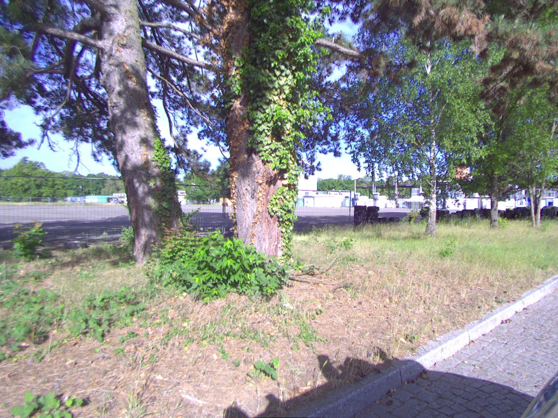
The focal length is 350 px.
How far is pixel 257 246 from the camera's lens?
15.2 feet

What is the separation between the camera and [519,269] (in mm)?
6731

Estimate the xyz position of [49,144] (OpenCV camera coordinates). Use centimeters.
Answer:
(-647, -174, 988)

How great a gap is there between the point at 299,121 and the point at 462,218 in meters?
19.6

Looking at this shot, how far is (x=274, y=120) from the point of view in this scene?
4.42 metres

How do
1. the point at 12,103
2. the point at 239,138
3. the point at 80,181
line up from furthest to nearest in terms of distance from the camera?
the point at 80,181 → the point at 12,103 → the point at 239,138

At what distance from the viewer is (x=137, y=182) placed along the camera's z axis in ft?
18.8

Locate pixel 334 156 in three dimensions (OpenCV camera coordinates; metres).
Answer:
(2.07, -1.87, 12.75)

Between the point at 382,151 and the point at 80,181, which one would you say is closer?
the point at 80,181

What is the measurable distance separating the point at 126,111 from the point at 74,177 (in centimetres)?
614

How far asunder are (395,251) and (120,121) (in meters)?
6.12

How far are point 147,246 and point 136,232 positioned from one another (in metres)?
0.29

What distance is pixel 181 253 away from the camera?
481cm

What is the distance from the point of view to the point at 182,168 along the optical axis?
39.7 feet

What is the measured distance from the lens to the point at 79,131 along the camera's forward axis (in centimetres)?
1134

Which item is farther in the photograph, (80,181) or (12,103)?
(80,181)

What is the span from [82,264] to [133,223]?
5.56ft

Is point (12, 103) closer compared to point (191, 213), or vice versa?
point (12, 103)

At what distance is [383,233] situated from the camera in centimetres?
1096

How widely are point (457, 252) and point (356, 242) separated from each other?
241 cm

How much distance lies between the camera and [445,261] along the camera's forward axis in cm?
674

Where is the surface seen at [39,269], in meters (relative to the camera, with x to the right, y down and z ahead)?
(-4.05, 0.99, 5.96)

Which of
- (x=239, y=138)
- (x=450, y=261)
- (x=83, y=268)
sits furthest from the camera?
(x=450, y=261)
